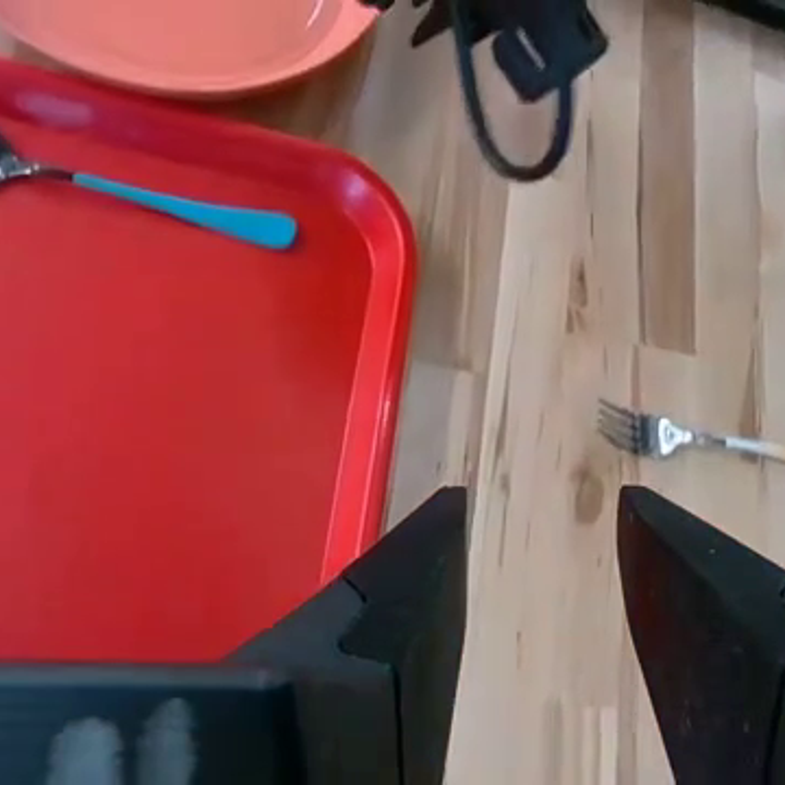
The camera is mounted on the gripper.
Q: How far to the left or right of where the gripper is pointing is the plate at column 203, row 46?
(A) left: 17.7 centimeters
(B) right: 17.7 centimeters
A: (A)
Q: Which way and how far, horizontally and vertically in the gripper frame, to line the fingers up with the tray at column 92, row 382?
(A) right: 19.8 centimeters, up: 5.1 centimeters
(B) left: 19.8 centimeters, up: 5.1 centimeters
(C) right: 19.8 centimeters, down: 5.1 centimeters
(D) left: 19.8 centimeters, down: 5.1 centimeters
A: (D)
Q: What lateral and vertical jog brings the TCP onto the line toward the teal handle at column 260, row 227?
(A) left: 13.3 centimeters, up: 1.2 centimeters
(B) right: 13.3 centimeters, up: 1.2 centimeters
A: (A)
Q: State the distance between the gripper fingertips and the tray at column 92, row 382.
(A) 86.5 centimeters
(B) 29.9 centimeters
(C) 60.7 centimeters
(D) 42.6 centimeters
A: (B)
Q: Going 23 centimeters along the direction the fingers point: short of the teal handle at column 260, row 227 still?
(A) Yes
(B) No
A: (A)
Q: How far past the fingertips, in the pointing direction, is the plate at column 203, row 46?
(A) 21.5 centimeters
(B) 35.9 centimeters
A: (B)
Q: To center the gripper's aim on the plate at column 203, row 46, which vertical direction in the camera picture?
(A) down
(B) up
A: (B)
